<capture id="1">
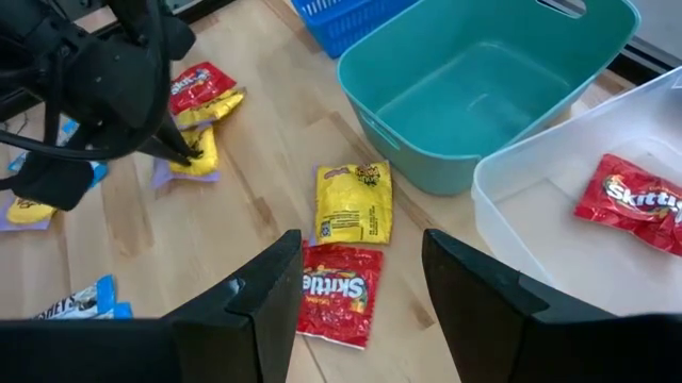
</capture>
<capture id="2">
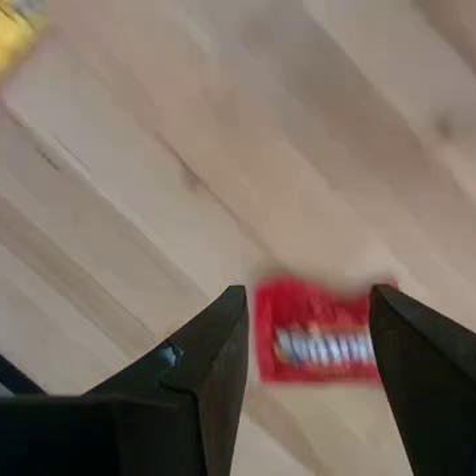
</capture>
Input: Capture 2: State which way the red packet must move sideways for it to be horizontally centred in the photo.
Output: left
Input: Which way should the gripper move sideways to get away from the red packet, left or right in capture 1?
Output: left
